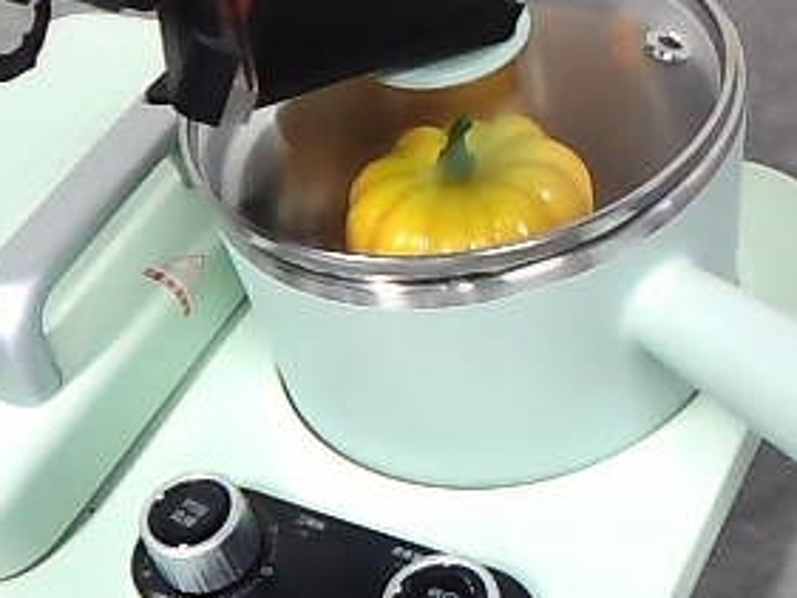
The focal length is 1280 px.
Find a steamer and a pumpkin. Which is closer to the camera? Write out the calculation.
Steamer: at (472, 378), depth ≈ 34.8 cm
Pumpkin: at (472, 188), depth ≈ 39.8 cm
Depths: 34.8 < 39.8
Answer: steamer
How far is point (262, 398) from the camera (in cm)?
43.6
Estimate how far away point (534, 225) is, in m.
0.39
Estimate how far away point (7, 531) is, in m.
0.40
